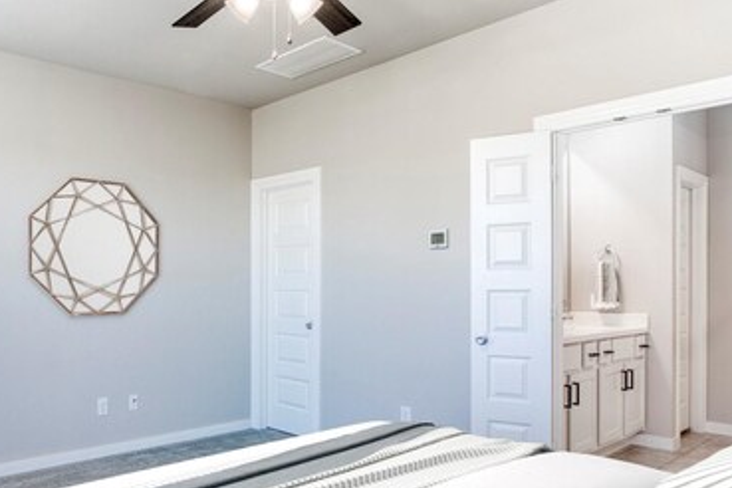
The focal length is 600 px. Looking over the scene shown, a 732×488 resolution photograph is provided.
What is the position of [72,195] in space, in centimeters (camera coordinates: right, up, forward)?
(-207, 35, 398)

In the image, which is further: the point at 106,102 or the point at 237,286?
the point at 237,286

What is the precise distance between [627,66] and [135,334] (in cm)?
351

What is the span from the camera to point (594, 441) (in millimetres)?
4203

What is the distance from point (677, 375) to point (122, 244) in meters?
4.34

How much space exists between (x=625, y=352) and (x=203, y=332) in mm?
3193

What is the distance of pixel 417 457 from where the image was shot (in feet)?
6.17

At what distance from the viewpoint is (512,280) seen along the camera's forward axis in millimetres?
3620

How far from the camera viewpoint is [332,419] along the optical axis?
178 inches

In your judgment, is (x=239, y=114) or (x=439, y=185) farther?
(x=239, y=114)

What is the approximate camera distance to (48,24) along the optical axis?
3.39 m

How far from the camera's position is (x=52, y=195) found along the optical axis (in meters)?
3.87

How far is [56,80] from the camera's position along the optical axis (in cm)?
397

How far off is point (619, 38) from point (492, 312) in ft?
5.11

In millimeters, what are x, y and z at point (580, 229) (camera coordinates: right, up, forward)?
(1754, 99, 5512)

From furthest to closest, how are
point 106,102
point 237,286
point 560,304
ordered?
point 237,286, point 106,102, point 560,304

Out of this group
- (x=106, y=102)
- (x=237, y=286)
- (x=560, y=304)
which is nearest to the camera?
(x=560, y=304)

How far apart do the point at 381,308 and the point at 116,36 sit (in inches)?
98.7

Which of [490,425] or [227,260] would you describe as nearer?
[490,425]

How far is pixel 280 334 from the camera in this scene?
4969 millimetres

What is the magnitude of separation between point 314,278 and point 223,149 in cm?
138

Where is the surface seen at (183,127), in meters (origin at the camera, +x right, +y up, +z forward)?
(-1.49, 0.94, 4.76)

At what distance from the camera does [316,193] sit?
4.76m
